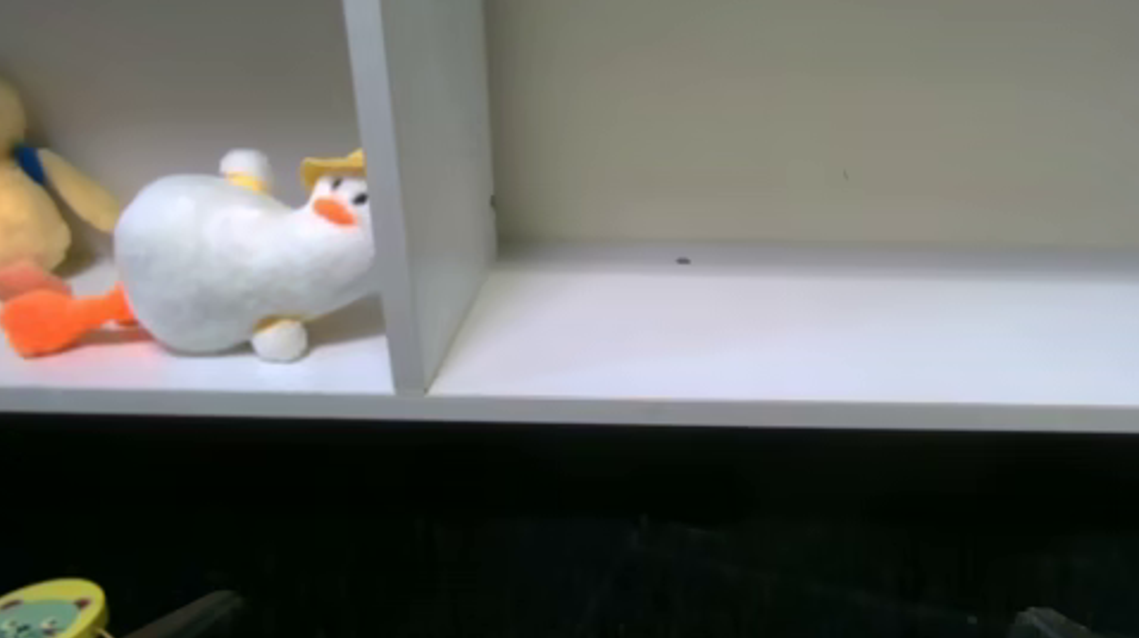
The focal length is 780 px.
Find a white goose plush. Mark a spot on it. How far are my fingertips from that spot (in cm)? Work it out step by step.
Where the fingertips would meet: pixel (632, 613), depth ≈ 9.9 cm
White goose plush: pixel (239, 263), depth ≈ 31.8 cm
Forward = object depth - fingertip depth = 31.8 - 9.9 = 21.9 cm
Right of the fingertips ≈ -16.0 cm
Down from the fingertips ≈ -7.6 cm
Straight-line distance = sqrt(forward^2 + right^2 + down^2) = sqrt(21.9^2 + (-16.0)^2 + (-7.6)^2) = 28.2 cm
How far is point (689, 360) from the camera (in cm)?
34.5
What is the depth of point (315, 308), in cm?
33.6
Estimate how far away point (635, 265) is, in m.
0.447
